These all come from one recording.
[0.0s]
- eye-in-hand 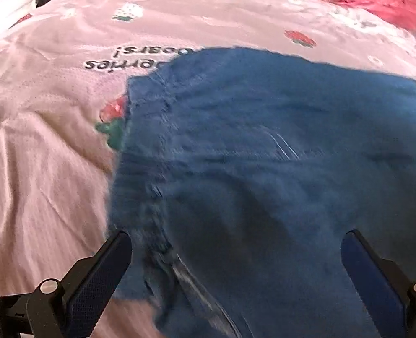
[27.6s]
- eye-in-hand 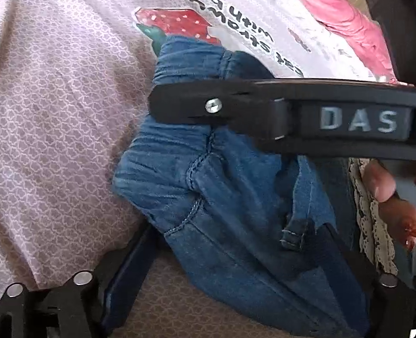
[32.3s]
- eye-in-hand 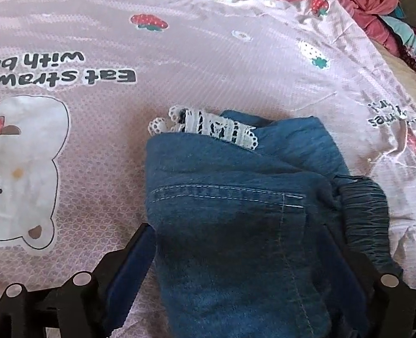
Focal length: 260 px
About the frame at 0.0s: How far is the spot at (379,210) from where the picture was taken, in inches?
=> 6.7
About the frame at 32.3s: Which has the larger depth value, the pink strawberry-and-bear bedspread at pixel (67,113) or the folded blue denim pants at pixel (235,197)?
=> pink strawberry-and-bear bedspread
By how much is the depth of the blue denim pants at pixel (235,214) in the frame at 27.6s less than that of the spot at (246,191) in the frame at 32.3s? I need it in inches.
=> 1.3
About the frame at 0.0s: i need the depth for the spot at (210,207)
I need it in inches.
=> 6.3
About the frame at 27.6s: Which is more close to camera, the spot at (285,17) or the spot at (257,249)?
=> spot at (257,249)
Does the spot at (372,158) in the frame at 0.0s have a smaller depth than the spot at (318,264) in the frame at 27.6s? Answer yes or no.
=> no
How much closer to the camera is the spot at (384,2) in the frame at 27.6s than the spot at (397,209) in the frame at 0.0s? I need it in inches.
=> 3.4
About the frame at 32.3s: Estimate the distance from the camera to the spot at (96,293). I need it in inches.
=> 2.8
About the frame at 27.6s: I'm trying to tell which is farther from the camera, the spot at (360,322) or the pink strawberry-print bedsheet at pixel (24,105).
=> pink strawberry-print bedsheet at pixel (24,105)
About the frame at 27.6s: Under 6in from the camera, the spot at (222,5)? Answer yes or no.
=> no
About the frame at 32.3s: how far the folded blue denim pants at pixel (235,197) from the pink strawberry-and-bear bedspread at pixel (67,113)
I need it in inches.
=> 6.4
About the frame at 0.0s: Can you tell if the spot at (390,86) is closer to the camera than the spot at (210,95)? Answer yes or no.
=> no
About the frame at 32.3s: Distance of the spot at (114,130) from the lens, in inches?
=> 7.9
